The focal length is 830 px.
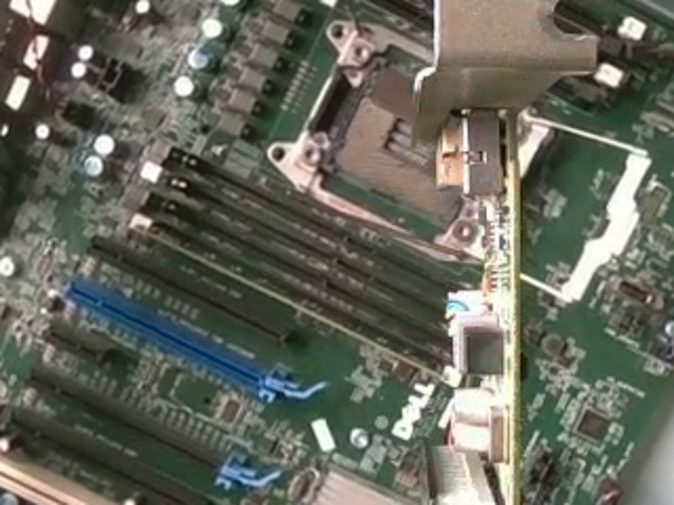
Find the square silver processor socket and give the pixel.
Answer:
(365, 150)

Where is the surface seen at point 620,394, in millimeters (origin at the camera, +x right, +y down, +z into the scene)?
(120, 60, 340)

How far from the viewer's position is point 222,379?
356mm

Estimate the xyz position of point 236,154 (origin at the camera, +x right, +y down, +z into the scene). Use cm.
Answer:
(-4.1, -4.0, 35.4)

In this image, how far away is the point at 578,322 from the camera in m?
0.34

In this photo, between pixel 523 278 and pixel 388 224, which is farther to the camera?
pixel 388 224

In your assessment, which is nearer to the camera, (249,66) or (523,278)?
(523,278)

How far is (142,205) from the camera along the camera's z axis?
34.1cm

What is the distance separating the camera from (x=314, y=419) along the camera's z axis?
0.35m

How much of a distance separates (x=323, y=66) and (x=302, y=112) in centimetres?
2.1

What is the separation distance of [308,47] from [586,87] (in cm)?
11.5

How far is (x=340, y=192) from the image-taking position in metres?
0.35

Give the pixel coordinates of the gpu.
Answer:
(498, 411)

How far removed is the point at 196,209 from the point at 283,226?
37 millimetres

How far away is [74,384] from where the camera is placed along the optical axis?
36.1 cm

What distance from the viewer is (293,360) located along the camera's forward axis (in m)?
0.35

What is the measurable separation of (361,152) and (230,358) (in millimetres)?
102

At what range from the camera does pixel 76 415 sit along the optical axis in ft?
1.19
